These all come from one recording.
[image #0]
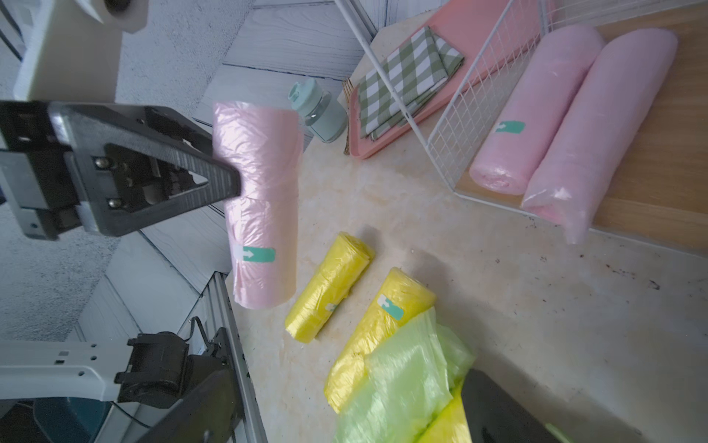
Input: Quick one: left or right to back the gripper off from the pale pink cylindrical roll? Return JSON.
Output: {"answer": "left"}
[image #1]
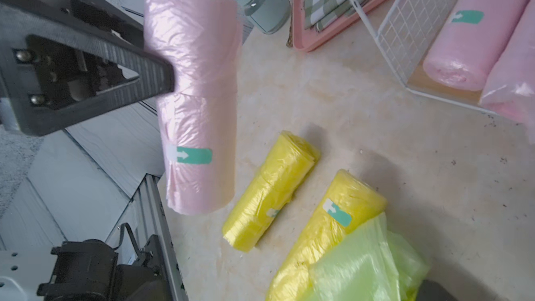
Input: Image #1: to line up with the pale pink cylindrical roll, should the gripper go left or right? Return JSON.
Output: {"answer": "right"}
